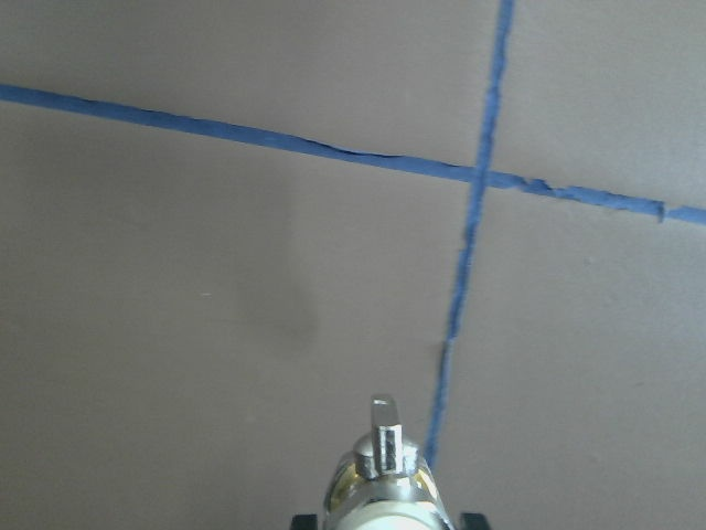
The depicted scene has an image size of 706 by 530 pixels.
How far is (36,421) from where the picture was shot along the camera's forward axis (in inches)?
12.02

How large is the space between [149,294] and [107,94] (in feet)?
0.406

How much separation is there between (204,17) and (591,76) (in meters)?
0.249

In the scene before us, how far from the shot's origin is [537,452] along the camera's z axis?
32.8 cm

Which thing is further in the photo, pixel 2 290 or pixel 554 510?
pixel 554 510

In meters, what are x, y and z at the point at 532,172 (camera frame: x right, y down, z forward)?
(0.115, -0.061, 0.329)

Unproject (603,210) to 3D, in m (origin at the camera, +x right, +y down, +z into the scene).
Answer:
(0.162, -0.037, 0.333)

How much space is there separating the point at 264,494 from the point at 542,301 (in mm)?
211

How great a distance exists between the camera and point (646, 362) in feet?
1.096

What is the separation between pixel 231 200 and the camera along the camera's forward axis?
12.42 inches

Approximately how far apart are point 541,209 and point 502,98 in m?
0.075

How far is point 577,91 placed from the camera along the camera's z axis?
1.091 feet

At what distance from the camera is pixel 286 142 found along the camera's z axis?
0.318 meters

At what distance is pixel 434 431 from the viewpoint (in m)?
0.323

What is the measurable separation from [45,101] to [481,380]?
31.8 centimetres

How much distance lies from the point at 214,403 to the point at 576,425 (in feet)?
0.753

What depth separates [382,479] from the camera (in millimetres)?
192

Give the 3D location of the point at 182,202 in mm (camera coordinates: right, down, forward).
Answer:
(-104, -40, 313)

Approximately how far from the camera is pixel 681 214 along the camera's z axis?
13.26 inches
